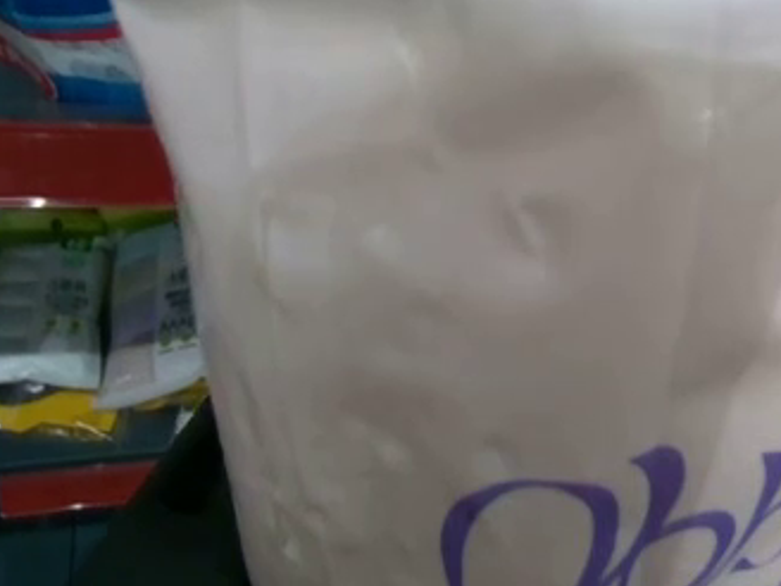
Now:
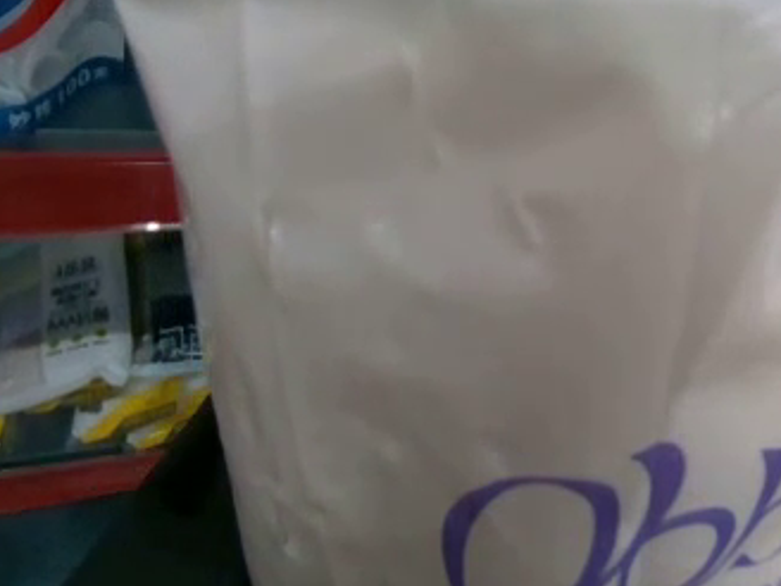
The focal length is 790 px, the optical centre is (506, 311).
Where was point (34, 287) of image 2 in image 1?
[150, 290]
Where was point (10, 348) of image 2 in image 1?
[126, 347]
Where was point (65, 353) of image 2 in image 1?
[175, 352]
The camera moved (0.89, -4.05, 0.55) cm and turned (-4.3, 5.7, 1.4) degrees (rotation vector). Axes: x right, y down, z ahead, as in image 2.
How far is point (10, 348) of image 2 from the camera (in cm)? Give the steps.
Same point in image 1: (126, 347)
Lens distortion: small
Corrected for the turn = (126, 347) rotated by (4.3, -5.7, -1.4) degrees = (25, 299)
Parallax in y = 299 - 348 = -49 px
Pixels from centre = 299 - 311 = -12 px
Depth = (focal length · move down - pixels from centre · move ahead) / parallax = (790 · (-4.05) - (-12) · 0.55) / (-49) = (-3199.5 - (-6.6)) / (-49) = -3192.9 / (-49) = 65.2 cm
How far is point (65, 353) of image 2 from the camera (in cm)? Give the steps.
Same point in image 1: (175, 352)
Lens distortion: small
Corrected for the turn = (175, 352) rotated by (4.3, -5.7, -1.4) degrees = (79, 303)
Parallax in y = 303 - 353 = -50 px
Pixels from centre = 303 - 311 = -8 px
Depth = (focal length · move down - pixels from centre · move ahead) / parallax = (790 · (-4.05) - (-8) · 0.55) / (-50) = (-3199.5 - (-4.4)) / (-50) = -3195.1 / (-50) = 63.9 cm
